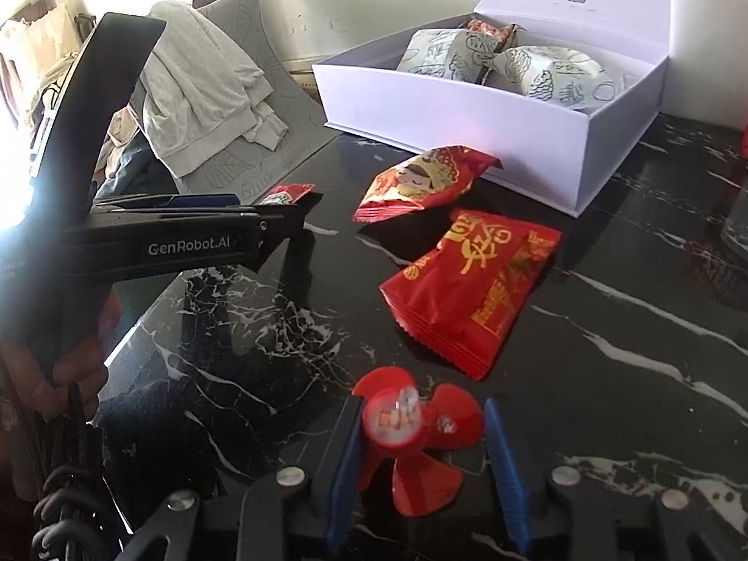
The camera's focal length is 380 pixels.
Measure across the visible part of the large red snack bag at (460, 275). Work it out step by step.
Actual size ≈ 4.4 cm
Opposite edges: (424, 256), (520, 307)
Size in the image = √((520 - 424)² + (307 - 256)²) = 109 px
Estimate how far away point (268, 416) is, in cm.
14.0
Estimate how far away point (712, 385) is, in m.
0.12
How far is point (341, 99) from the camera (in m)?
0.25
